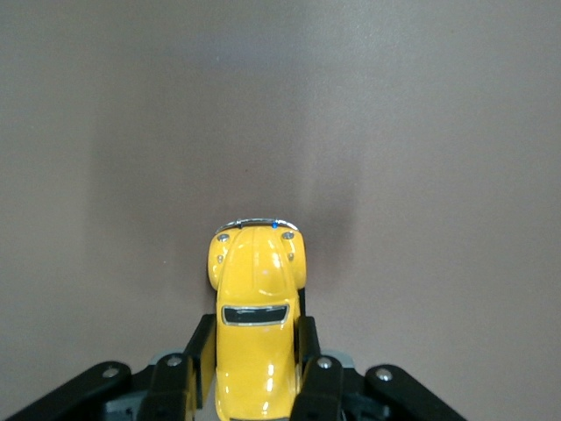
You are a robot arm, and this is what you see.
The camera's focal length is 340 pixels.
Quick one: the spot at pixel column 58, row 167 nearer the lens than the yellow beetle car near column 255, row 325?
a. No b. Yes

a

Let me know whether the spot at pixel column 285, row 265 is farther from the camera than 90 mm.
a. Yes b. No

a

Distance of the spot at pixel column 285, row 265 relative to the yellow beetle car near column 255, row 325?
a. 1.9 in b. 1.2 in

b

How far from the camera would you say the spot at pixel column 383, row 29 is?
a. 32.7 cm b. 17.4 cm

b

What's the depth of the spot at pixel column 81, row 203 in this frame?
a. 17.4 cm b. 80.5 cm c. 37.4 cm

a

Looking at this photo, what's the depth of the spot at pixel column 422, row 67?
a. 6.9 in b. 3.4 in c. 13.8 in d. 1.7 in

a

